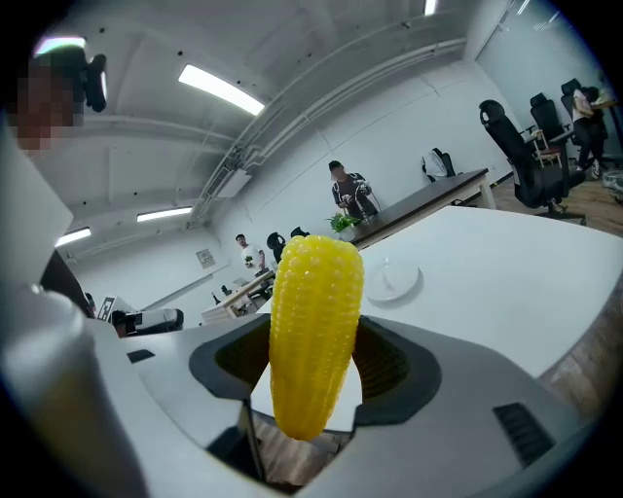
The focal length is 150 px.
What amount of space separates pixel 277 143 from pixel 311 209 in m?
1.573

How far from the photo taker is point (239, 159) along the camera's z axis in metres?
2.895

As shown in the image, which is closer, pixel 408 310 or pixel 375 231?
pixel 408 310

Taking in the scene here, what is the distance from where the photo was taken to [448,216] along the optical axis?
398mm

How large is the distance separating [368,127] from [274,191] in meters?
2.514

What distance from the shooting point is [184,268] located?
365.1cm

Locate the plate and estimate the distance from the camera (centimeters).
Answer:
[392, 277], 30.6 centimeters

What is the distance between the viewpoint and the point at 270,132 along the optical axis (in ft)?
9.057

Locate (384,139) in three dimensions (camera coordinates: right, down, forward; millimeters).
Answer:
(1387, -2021, 2260)

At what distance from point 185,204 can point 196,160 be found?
4.812ft

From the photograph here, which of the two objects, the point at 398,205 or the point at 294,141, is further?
the point at 294,141

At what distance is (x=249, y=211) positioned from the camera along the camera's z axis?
398.2cm

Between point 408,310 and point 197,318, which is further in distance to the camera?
point 197,318

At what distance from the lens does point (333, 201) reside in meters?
3.026

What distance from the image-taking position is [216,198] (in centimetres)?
397.5

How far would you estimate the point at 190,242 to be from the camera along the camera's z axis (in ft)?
13.323

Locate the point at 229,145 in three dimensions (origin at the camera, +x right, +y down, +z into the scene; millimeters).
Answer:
(-1881, -2319, 2738)

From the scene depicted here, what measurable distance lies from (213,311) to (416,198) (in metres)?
2.703

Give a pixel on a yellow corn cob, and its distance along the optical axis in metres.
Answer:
(313, 330), 0.071 metres
